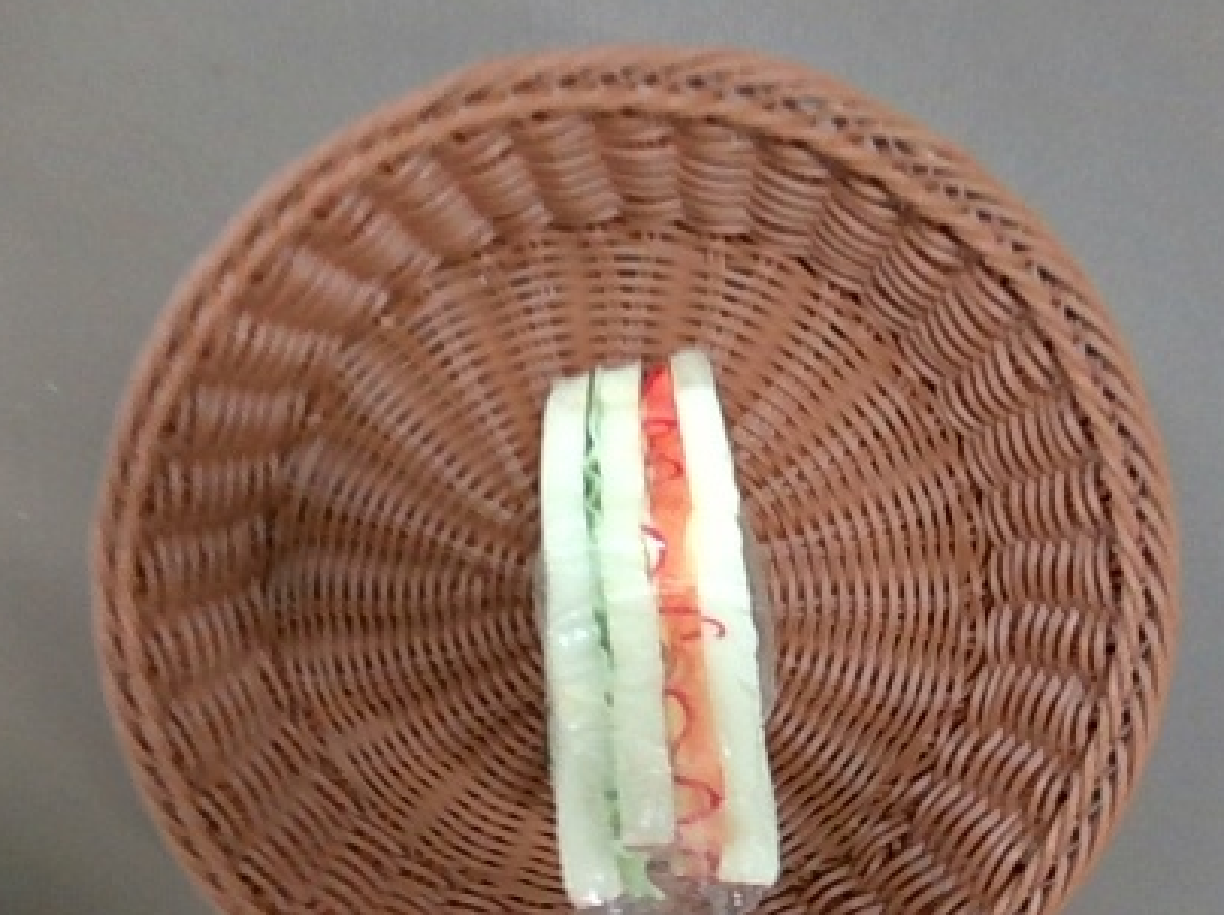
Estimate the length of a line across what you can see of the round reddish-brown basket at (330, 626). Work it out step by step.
True size ≈ 29.1 cm
Edge pixels: (137, 779), (1131, 369)
Apparent size = √((1131 - 137)² + (779 - 369)²) = 1075 px
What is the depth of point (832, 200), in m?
0.31
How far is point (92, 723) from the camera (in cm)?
39.6
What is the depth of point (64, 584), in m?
0.39
